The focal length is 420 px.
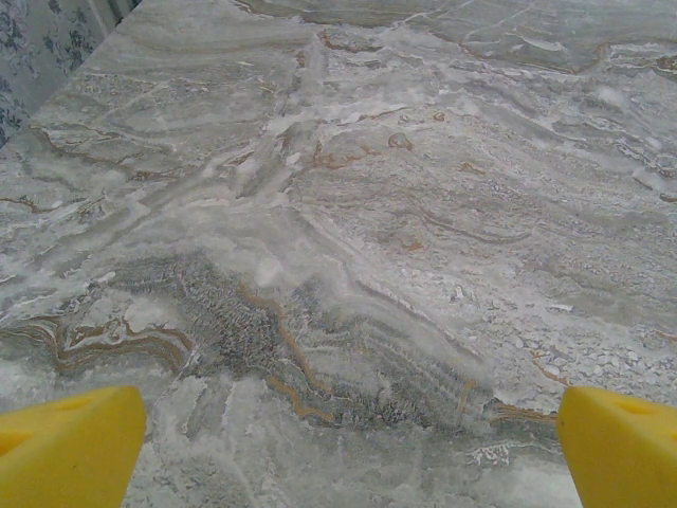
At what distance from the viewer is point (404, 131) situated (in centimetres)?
24.2

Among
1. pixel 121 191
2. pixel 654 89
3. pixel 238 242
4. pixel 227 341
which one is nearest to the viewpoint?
pixel 227 341

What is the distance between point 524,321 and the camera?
0.166 meters

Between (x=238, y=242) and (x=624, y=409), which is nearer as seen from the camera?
(x=624, y=409)

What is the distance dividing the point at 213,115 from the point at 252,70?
0.055 m

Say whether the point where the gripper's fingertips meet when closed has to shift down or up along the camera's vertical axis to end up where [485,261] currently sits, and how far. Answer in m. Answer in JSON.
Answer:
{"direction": "up", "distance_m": 0.032}

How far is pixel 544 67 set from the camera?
279 mm

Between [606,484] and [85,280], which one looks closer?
[606,484]

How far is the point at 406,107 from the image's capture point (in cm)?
25.6

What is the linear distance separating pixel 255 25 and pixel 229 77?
0.251ft

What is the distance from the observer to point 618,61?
28.1 centimetres

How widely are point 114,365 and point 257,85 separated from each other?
198 millimetres

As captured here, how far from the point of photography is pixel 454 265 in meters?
0.184

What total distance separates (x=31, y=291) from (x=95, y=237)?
36 mm

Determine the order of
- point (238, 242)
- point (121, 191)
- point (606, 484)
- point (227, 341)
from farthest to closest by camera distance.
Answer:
point (121, 191)
point (238, 242)
point (227, 341)
point (606, 484)

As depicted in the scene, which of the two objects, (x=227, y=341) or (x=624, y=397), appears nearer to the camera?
(x=624, y=397)

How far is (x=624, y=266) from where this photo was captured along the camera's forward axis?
18.0cm

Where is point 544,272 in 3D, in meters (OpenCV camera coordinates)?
(0.087, 0.008, 0.180)

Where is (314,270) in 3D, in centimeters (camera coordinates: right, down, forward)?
(-1.3, 0.7, 18.5)

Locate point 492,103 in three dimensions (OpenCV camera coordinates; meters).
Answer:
(0.092, -0.094, 0.256)

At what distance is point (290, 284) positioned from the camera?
0.181 metres

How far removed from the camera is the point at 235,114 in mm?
258

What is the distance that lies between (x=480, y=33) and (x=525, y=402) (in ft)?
0.905

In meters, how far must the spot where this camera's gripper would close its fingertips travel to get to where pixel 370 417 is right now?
0.058

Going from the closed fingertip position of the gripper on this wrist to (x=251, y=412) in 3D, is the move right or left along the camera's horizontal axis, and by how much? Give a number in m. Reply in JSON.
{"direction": "left", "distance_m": 0.034}

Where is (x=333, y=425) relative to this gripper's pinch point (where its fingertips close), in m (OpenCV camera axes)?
(-0.005, 0.025, 0.052)

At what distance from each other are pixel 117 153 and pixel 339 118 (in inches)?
5.16
